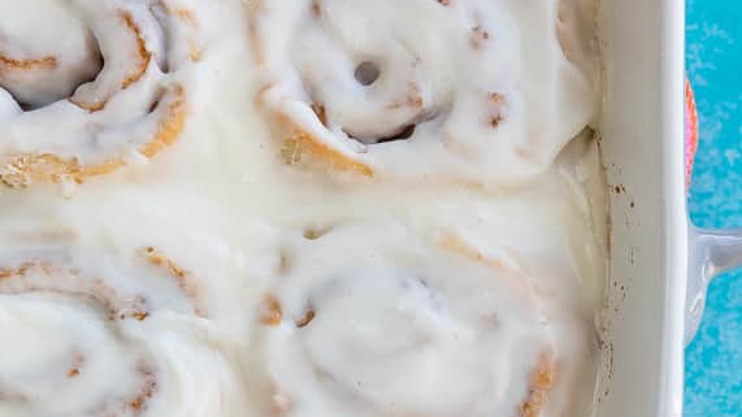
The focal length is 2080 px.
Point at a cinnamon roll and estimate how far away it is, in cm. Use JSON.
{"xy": [417, 60], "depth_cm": 52.6}
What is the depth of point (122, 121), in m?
0.519
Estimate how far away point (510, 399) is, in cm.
51.8
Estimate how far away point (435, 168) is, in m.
0.523
